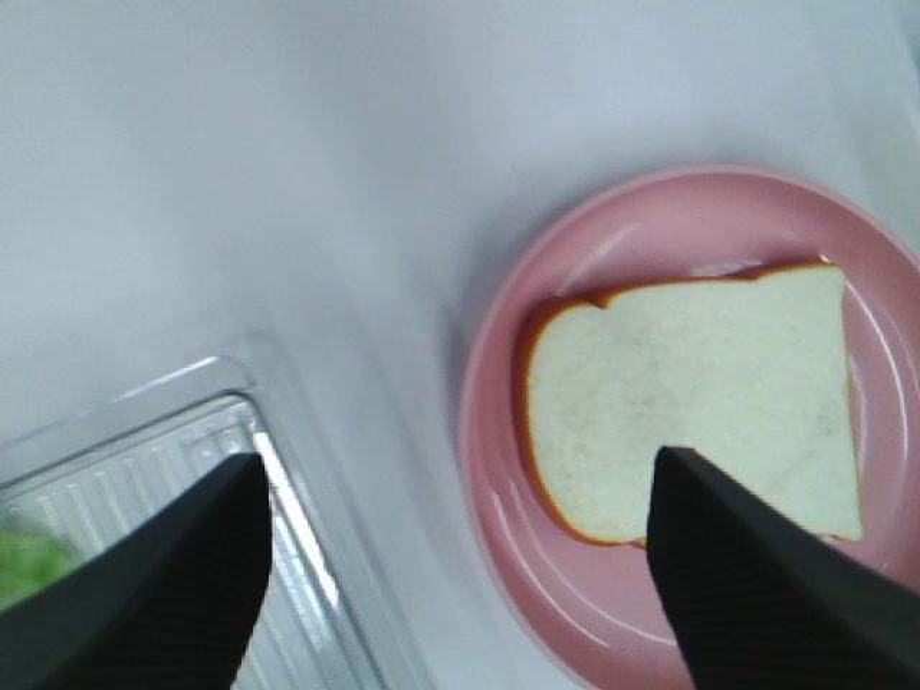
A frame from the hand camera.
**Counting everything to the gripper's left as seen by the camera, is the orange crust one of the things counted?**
No

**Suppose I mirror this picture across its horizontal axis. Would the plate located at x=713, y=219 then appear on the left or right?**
Right

